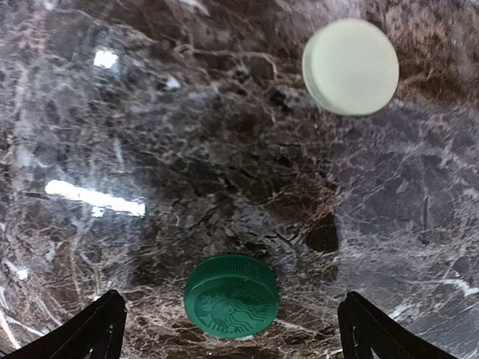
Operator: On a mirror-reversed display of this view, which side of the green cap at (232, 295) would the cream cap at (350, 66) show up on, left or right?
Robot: Left
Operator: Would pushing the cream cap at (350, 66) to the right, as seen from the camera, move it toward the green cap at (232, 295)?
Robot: No
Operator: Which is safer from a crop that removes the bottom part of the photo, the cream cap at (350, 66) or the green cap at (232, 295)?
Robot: The cream cap
